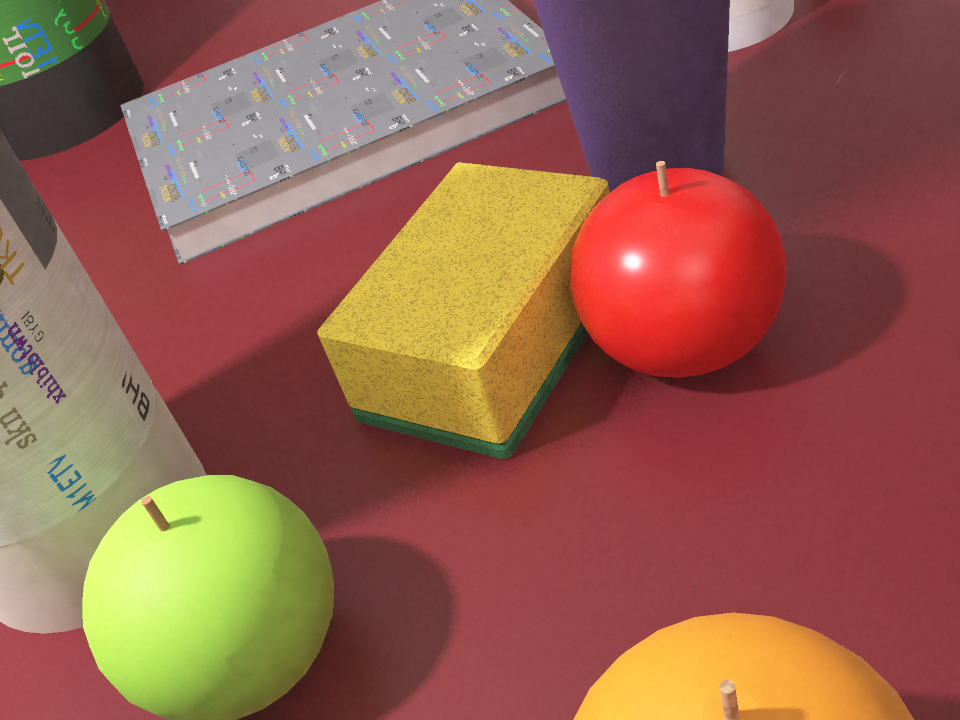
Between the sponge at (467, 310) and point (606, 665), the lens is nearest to point (606, 665).
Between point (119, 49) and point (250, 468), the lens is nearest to point (250, 468).
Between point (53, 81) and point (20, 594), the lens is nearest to point (20, 594).
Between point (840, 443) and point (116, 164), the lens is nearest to point (840, 443).
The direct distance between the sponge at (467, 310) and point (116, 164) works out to 0.275 m.
